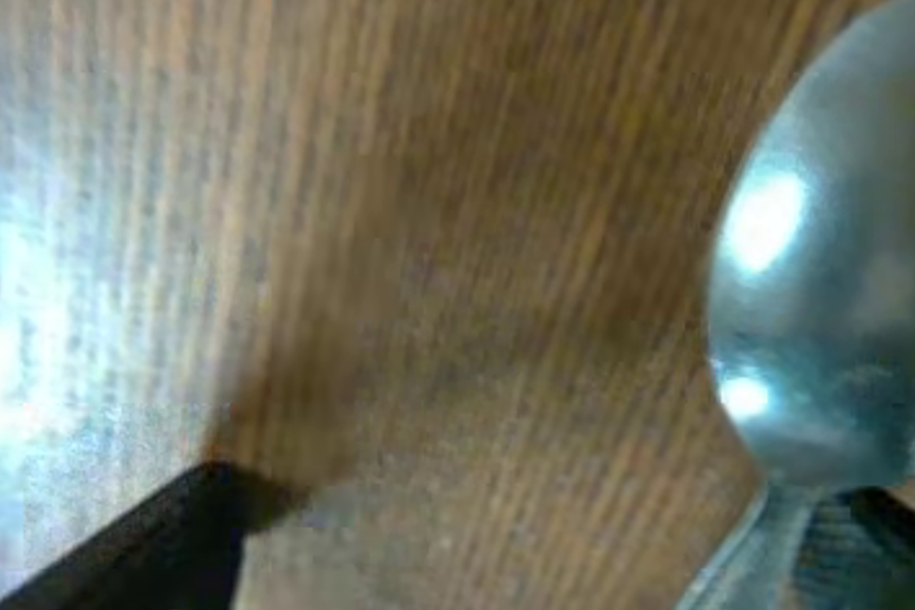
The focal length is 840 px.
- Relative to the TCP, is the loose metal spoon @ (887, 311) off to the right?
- yes
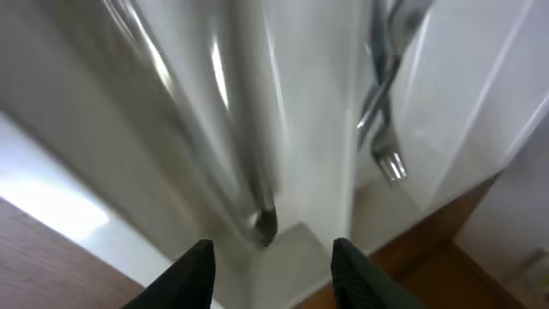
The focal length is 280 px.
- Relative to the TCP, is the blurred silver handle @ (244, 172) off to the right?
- no
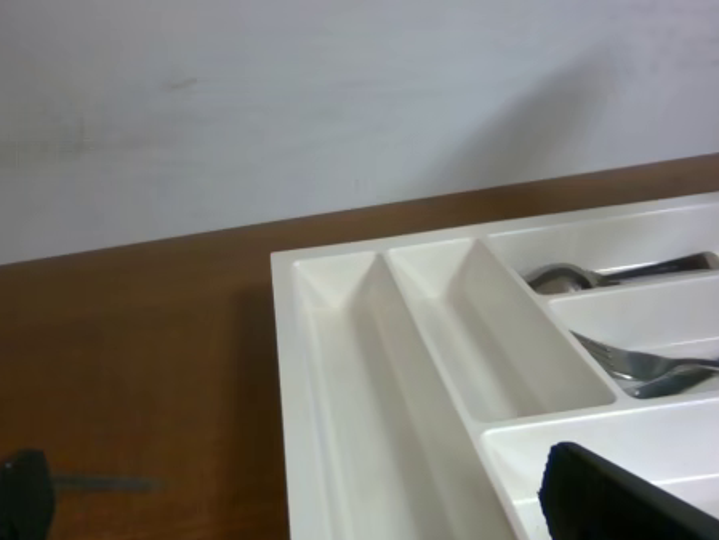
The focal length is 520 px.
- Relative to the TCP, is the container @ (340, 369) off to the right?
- yes
